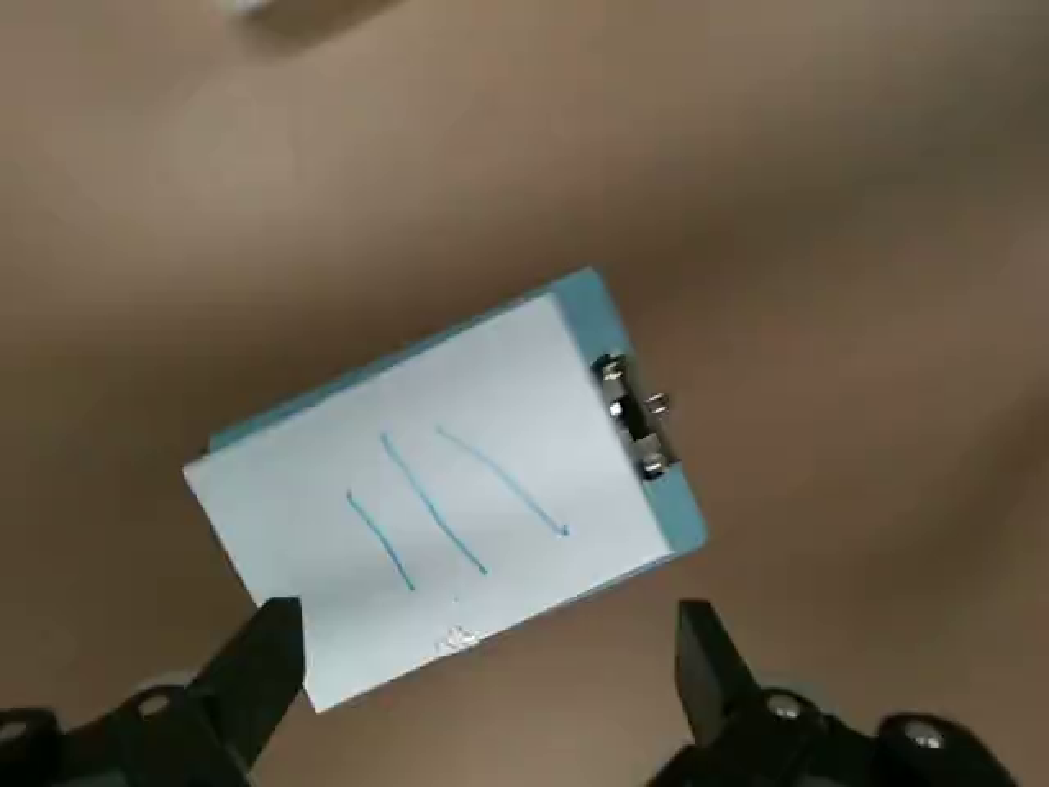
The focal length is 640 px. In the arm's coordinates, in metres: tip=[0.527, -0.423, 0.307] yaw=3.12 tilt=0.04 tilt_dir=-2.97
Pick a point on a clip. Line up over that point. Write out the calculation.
Clip: at (631, 418)
Where the gripper would land: (507, 421)
Offset right in the picture ≈ 0.091 m
Offset up in the picture ≈ 0.001 m
Picture right, in the arm's axes = (cos(yaw), sin(yaw)) = (cos(3.12), sin(3.12)) = (-1.000, 0.022)
Picture up, in the arm's axes = (-sin(yaw), cos(yaw)) = (-0.022, -1.000)
Move = offset right * picture right + offset up * picture up = 0.091 * (-1.000, 0.022) + 0.001 * (-0.022, -1.000) = (-0.091, 0.001) m
New position = tip + move = (0.527, -0.423) + (-0.091, 0.001) = (0.436, -0.422) m
Distance to move = sqrt((-0.091)^2 + 0.001^2) = 0.091 m
Lined up to begin with (within 0.02 m)? 0.091 >= 0.02, so no
